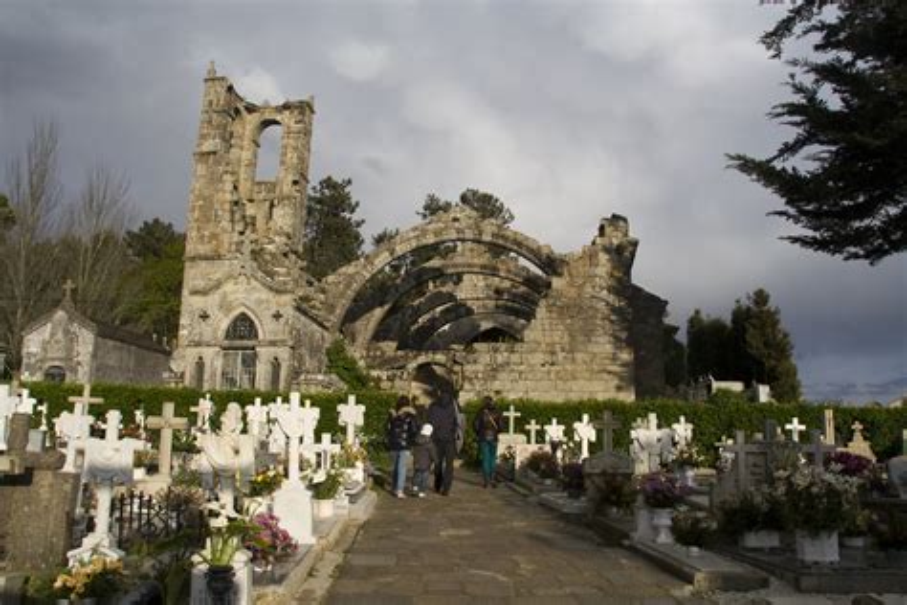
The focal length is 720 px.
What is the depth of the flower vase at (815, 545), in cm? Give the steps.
Opposite edges: (795, 547), (839, 547)
Physical span ≈ 37.9 cm
Apparent span = 839 − 795 = 44 px
Distance = focal length × physical span ÷ apparent span = 720 × 37.9 ÷ 44 = 620.2 cm
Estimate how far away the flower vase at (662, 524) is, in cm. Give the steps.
Opposite edges: (662, 508), (663, 544)
Physical span ≈ 37.9 cm
Apparent span = √((663 − 662)² + (544 − 508)²) = 36 px
Distance = focal length × physical span ÷ apparent span = 720 × 37.9 ÷ 36 = 758.0 cm
